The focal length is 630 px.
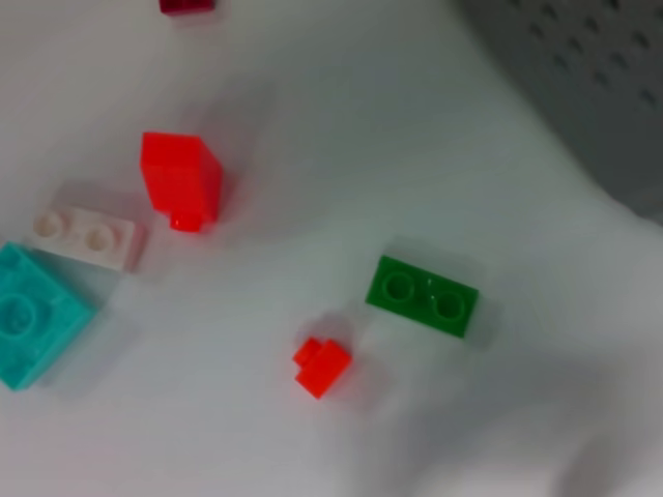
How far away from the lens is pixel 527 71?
0.178 metres

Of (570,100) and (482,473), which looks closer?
(570,100)

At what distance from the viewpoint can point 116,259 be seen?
0.193 meters

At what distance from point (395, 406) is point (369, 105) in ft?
0.319

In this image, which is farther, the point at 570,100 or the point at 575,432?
the point at 575,432

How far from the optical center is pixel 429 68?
0.680 feet

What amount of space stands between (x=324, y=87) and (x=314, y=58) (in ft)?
0.034

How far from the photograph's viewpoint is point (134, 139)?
0.205 meters

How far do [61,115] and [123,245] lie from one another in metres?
0.050

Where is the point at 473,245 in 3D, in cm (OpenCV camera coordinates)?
(4.4, -0.2, 20.1)

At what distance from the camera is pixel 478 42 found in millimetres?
204

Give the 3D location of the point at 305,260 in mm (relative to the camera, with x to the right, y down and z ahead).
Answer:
(-10, 3, 200)

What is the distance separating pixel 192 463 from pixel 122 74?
0.126 m

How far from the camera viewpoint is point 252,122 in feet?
0.674

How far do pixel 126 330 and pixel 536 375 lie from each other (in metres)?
0.128

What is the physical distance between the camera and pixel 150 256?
0.658 ft

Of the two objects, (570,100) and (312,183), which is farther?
(312,183)

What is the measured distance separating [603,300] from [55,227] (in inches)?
6.79

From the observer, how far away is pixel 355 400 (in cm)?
19.5

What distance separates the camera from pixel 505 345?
0.197 metres

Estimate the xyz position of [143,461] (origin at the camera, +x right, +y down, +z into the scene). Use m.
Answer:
(-0.059, 0.064, 0.193)
